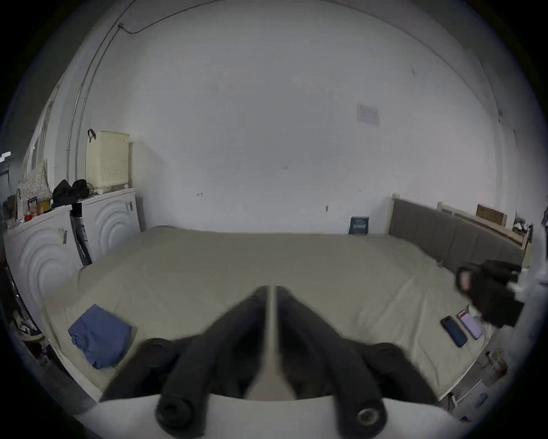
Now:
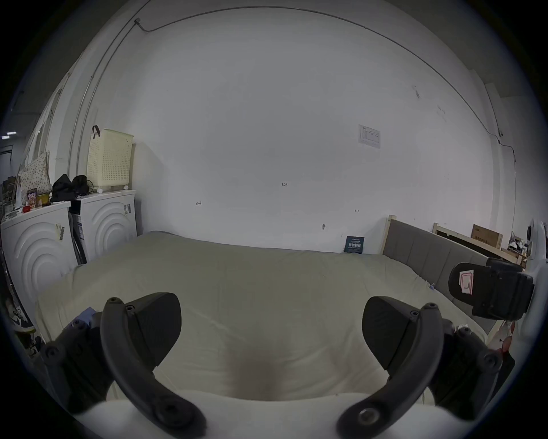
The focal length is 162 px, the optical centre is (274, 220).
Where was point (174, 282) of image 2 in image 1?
[179, 272]
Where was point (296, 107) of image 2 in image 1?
[290, 90]
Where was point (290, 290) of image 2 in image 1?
[297, 272]
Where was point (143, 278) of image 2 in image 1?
[148, 271]
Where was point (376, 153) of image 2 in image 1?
[375, 132]
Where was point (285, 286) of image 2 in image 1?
[291, 269]
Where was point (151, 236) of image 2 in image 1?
[155, 231]
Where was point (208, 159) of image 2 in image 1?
[206, 149]
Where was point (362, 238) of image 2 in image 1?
[367, 219]
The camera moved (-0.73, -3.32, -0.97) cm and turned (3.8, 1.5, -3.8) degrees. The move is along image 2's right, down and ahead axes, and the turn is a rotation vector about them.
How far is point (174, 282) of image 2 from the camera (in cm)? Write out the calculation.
Same point in image 1: (179, 272)
Lens distortion: too large to triangulate
Depth ≈ 58.2 cm
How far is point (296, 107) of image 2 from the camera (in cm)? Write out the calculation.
Same point in image 1: (290, 90)
Lens distortion: too large to triangulate
Depth ≈ 102.2 cm
